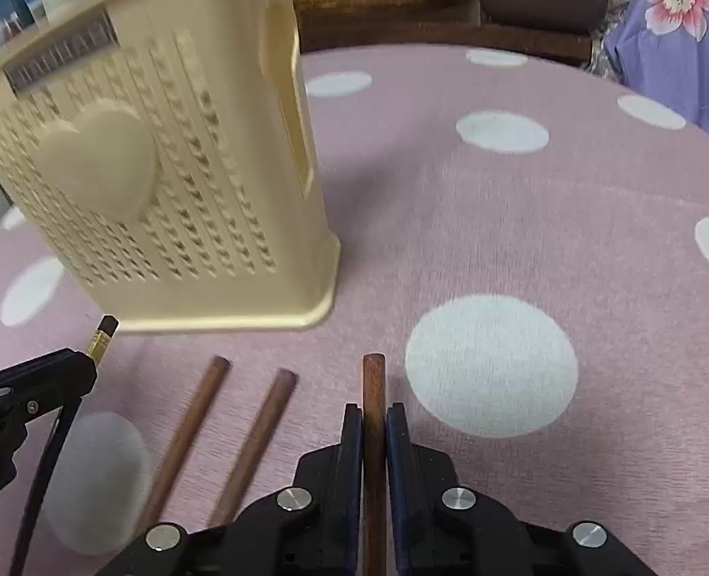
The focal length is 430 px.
<question>How far is the pink polka-dot cloth @ 614,251 from the brown chopstick @ 372,382? No need to be exact. Tell me briefly.</question>
<answer>Somewhere around 15 cm.</answer>
<question>Is the pink polka-dot cloth @ 614,251 less than 50 cm from the camera? (Y/N)</question>
<answer>Y</answer>
<question>Give me the range from the camera to the brown chopstick @ 372,382. No need to be exact. Tell me briefly.</question>
<answer>Its depth is about 13 cm.</answer>
<question>distance camera the point at 217,329
No need to be exact. Tell me briefly.</question>
<answer>20 cm or so.</answer>
<question>What's nearer the camera in this picture, the point at 141,465 or the point at 489,239? Tell me briefly.</question>
<answer>That would be the point at 141,465.</answer>
<question>Any idea how far the point at 350,5 is from the point at 217,329? No need to be exact. Tell me briefly.</question>
<answer>67 cm</answer>
